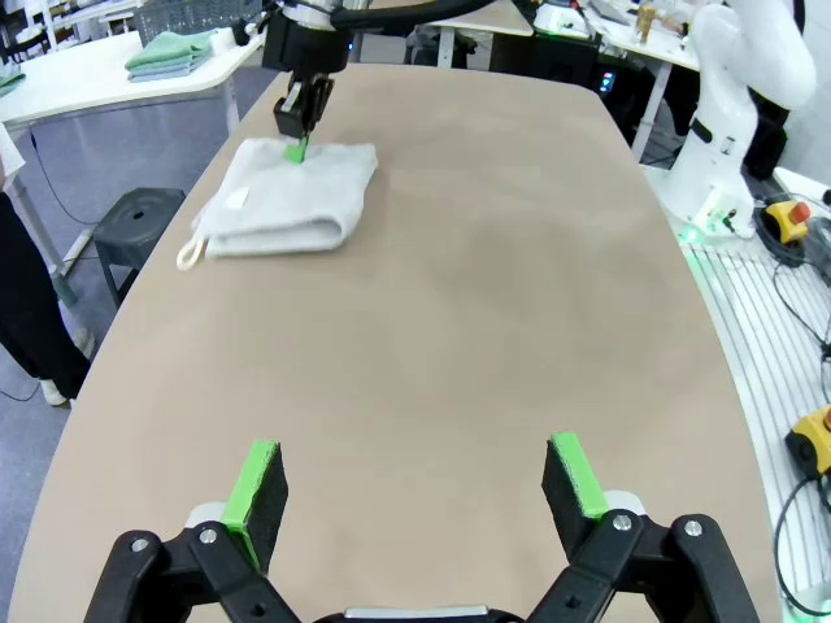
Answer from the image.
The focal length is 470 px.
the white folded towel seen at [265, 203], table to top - 3.1 centimeters
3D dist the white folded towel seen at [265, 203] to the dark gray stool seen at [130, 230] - 99.0 centimeters
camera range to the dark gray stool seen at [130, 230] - 118.1 centimeters
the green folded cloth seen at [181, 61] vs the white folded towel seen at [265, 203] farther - the green folded cloth
